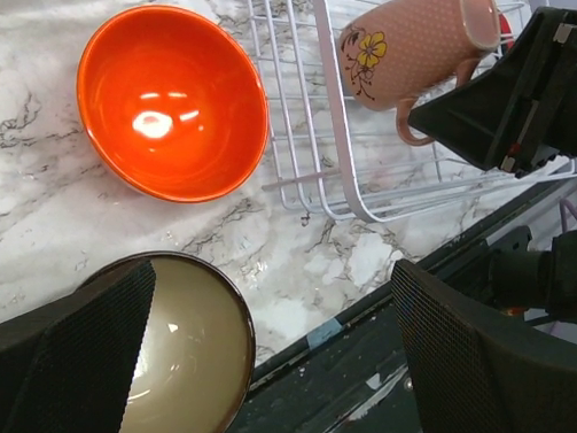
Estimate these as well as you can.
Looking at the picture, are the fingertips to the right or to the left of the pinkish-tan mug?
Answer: left
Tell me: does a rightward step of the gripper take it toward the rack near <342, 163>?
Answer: yes
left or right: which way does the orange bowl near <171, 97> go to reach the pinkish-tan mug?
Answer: right
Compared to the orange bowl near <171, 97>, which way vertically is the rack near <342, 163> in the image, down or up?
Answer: down
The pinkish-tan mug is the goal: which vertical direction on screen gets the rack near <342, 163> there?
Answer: up
